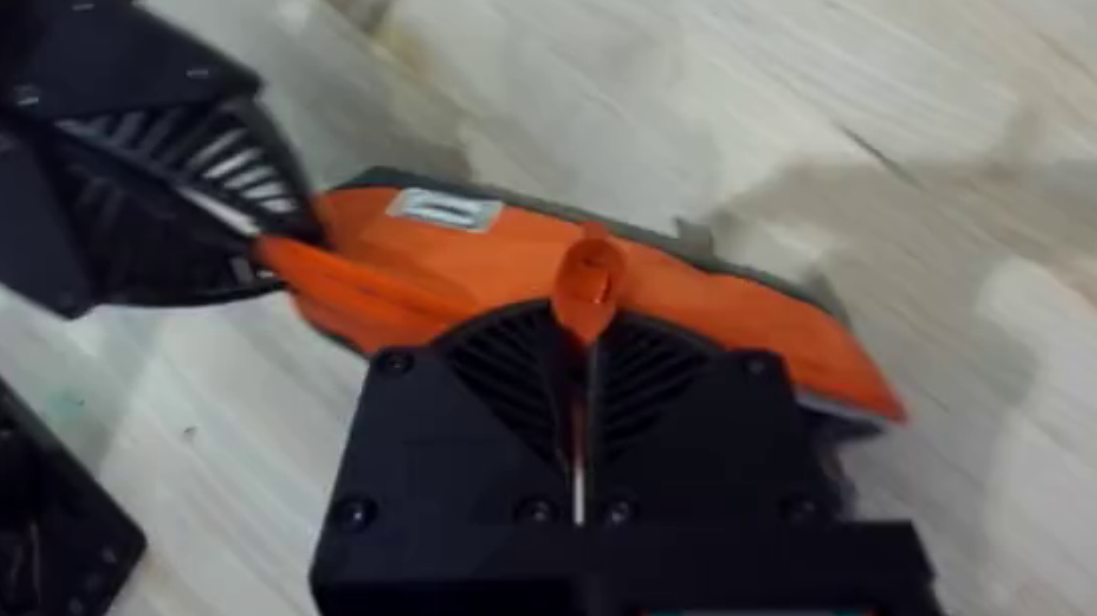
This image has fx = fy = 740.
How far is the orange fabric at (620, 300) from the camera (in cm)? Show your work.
Actual size ≈ 18.4 cm
Edges: (261, 255), (845, 329)
Size in the image = √((845 − 261)² + (329 − 255)²) = 589 px
Distance = focal length × actual size ÷ size in the image = 740 × 18.4 ÷ 589 = 23.1 cm
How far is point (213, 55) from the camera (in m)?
0.209
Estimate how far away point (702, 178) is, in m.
0.305
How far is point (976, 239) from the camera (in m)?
0.278
